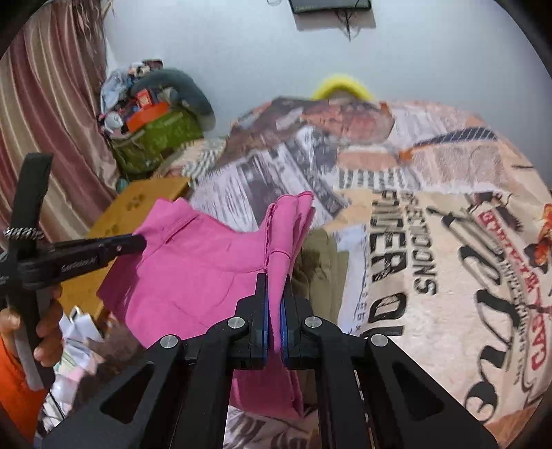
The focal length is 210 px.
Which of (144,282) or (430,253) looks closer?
(430,253)

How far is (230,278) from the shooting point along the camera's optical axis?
0.16 meters

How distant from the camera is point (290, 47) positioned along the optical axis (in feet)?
2.76

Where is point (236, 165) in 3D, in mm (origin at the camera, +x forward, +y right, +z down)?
(418, -69, -130)

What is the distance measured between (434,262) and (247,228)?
26.6 cm

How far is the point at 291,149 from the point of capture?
399 millimetres

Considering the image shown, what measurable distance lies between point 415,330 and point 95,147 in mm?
1860

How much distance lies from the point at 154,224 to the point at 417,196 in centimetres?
35.4

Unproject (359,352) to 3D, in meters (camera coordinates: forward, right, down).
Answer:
(0.065, 0.033, 0.046)

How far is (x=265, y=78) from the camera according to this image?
1.03 m

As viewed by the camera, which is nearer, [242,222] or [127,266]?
[127,266]

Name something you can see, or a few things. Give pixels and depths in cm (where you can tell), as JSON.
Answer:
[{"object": "dark screen", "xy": [331, 5]}, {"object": "green bag", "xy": [155, 145], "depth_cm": 108.6}, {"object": "striped curtain", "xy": [51, 114]}, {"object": "orange sleeve", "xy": [13, 386]}, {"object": "bedspread", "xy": [431, 241], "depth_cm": 17.0}]

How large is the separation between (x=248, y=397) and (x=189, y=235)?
165 mm

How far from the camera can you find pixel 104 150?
3.845 ft

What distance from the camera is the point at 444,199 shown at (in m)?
0.24

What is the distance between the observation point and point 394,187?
299mm

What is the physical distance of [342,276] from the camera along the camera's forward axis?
209mm

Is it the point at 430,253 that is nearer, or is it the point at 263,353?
the point at 263,353
